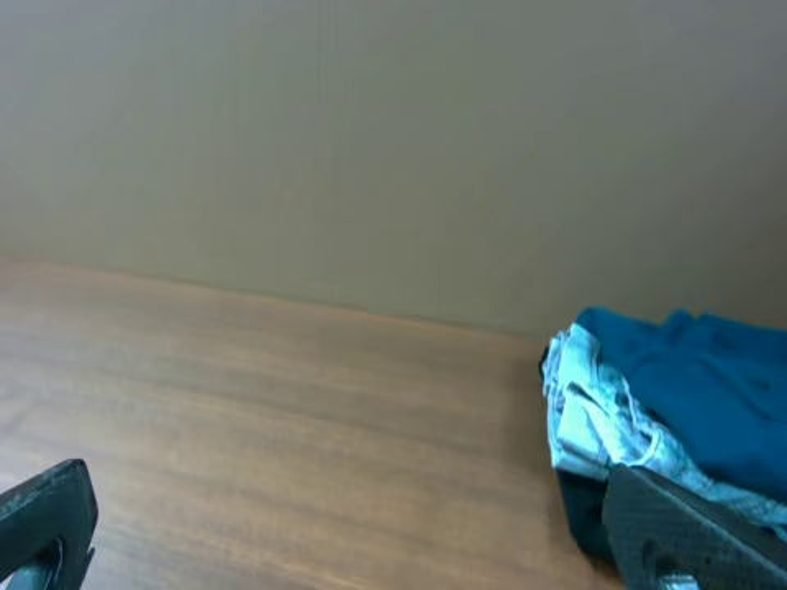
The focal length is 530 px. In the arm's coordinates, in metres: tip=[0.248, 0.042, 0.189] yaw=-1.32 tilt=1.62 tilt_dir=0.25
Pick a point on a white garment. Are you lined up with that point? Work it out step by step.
White garment: at (605, 433)
Spot straight below the gripper: below the picture
Offset right in the picture ≈ 0.172 m
Offset up in the picture ≈ 0.225 m
Picture right, in the arm's axes = (cos(yaw), sin(yaw)) = (cos(-1.32), sin(-1.32)) = (0.248, -0.969)
Picture up, in the arm's axes = (-sin(yaw), cos(yaw)) = (0.969, 0.248)
Move = offset right × picture right + offset up × picture up = 0.172 × (0.248, -0.969) + 0.225 × (0.969, 0.248) = (0.261, -0.111) m
Goal = tip + move = (0.248, 0.042) + (0.261, -0.111) = (0.509, -0.069) m
Length of the move = √(0.261² + (-0.111)²) = 0.284 m
Lined up (within 0.02 m)? 0.284 ≥ 0.02, so no
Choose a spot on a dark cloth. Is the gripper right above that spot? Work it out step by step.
Dark cloth: at (773, 403)
Spot straight below the gripper: below the picture
Offset right in the picture ≈ 0.274 m
Offset up in the picture ≈ 0.219 m
Picture right, in the arm's axes = (cos(yaw), sin(yaw)) = (cos(-1.32), sin(-1.32)) = (0.248, -0.969)
Picture up, in the arm's axes = (-sin(yaw), cos(yaw)) = (0.969, 0.248)
Move = offset right × picture right + offset up × picture up = 0.274 × (0.248, -0.969) + 0.219 × (0.969, 0.248) = (0.280, -0.211) m
Goal = tip + move = (0.248, 0.042) + (0.280, -0.211) = (0.528, -0.169) m
Length of the move = √(0.280² + (-0.211)²) = 0.351 m
Lined up (within 0.02 m)? 0.351 ≥ 0.02, so no
